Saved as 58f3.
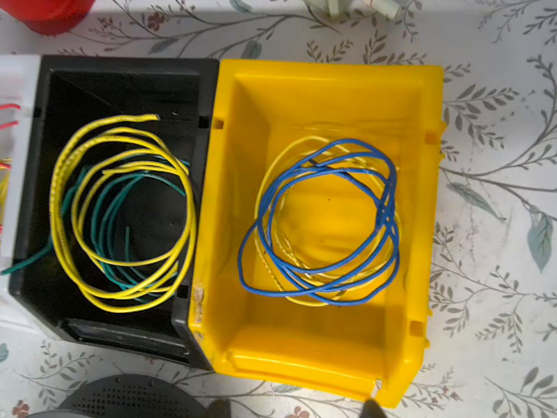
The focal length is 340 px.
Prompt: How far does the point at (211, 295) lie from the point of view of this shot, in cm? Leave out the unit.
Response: 18.8

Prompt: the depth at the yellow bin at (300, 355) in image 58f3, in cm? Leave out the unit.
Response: 20.9

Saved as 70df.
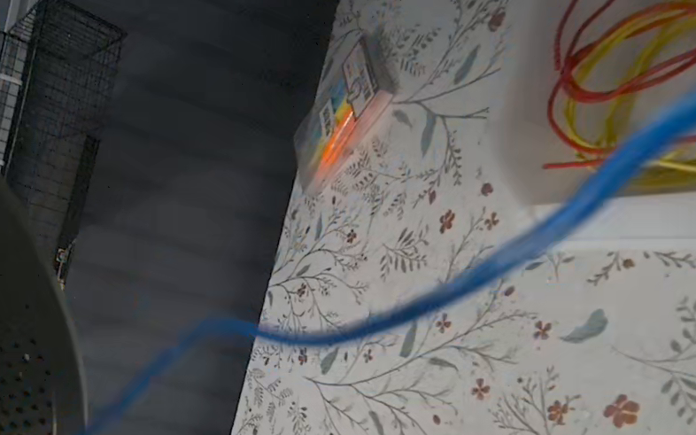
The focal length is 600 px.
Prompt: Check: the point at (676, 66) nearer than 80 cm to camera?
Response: yes

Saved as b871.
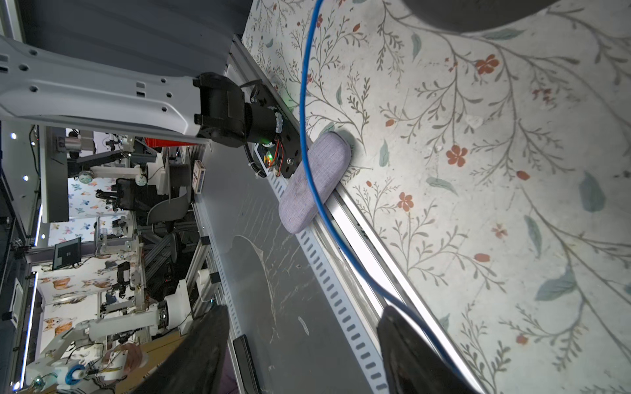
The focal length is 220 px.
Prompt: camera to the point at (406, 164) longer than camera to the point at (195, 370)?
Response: yes

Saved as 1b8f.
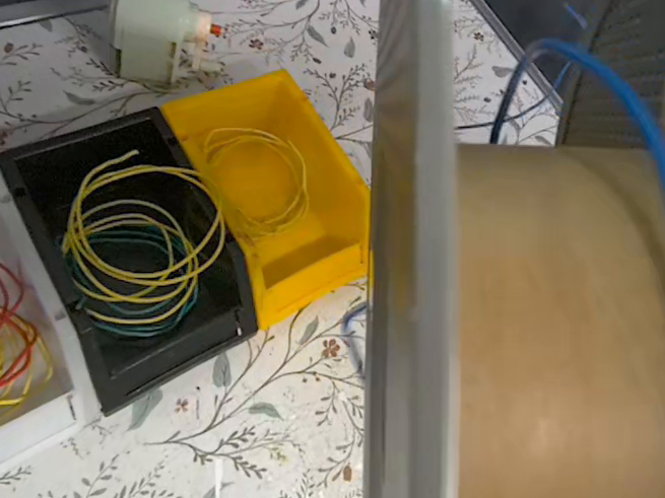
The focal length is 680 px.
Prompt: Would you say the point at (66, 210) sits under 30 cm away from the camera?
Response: no

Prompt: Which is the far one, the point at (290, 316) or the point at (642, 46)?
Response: point at (290, 316)

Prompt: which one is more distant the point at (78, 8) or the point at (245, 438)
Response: point at (78, 8)

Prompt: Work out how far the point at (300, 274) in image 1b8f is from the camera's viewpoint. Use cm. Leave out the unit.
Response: 55.8

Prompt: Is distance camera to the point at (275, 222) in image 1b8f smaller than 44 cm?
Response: no

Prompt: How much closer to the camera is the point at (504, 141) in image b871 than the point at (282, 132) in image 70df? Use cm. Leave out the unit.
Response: 65.3

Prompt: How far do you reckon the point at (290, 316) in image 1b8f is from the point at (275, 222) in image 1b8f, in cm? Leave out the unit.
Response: 8.3

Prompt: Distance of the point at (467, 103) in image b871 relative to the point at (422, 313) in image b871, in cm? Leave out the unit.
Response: 19.9

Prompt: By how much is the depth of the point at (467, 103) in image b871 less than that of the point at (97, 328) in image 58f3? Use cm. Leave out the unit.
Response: 3.9

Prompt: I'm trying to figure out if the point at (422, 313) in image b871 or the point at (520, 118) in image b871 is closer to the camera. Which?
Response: point at (520, 118) in image b871

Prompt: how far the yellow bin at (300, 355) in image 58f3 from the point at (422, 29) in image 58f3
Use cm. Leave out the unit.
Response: 23.0

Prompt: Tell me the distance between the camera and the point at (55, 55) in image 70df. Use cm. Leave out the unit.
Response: 66.3

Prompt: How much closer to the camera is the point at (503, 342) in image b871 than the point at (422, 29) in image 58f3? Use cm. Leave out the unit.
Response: 6.7

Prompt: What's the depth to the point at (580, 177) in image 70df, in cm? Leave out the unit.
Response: 42.0

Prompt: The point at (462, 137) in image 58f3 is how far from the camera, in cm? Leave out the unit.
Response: 23.7

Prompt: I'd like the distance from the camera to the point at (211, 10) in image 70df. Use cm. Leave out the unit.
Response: 78.7

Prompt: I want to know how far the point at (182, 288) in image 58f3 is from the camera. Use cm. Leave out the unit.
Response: 19.2

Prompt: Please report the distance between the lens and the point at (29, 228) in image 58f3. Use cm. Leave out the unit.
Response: 21.9

